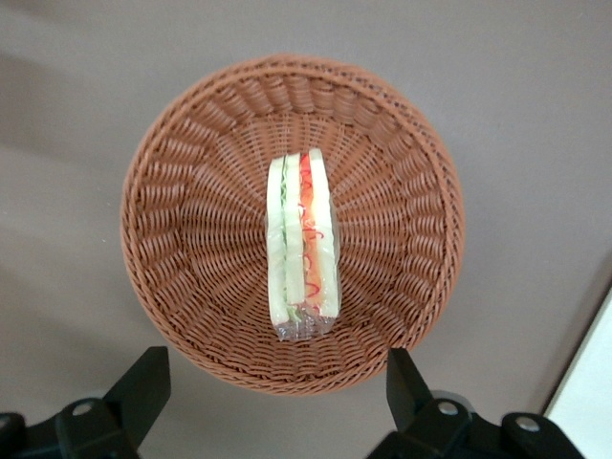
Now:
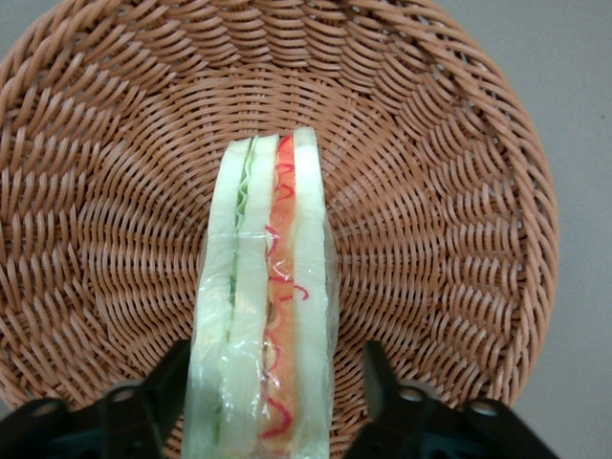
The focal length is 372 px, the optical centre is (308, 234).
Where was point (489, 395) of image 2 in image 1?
[433, 296]
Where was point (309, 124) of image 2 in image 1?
[317, 146]
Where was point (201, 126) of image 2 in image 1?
[253, 151]
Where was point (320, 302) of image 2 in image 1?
[330, 238]
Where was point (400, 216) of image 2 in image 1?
[376, 196]
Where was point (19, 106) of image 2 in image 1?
[158, 150]
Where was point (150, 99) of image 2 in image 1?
[221, 137]
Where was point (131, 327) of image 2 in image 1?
[215, 278]
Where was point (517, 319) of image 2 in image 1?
[445, 250]
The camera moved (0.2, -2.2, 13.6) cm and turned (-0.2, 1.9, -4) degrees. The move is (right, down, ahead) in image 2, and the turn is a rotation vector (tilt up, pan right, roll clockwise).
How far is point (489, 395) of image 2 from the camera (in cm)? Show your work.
Match in image 1: (433, 296)
Lens distortion: small
Corrected for the turn = (433, 296) rotated by (0.2, -1.9, 4) degrees = (415, 302)
Shift in y = 302 - 395 = -93 px
Pixels from centre = 302 - 234 = 68 px
Depth = (focal length * move down - pixels from centre * move ahead) / shift = (372 * (-2.2) - 68 * 13.6) / (-93) = (-818.4 - 924.8) / (-93) = -1743.2 / (-93) = 18.7 cm
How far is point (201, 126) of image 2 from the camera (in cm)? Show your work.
Match in image 1: (253, 151)
Lens distortion: small
Corrected for the turn = (253, 151) rotated by (0.2, -1.9, 4) degrees = (246, 145)
Shift in x = 246 - 201 = 45 px
Pixels from centre = 246 - 308 = -62 px
Depth = (focal length * move right - pixels from centre * move ahead) / shift = (372 * 0.2 - (-62) * 13.6) / 45 = (74.4 - (-843.2)) / 45 = 917.6 / 45 = 20.4 cm
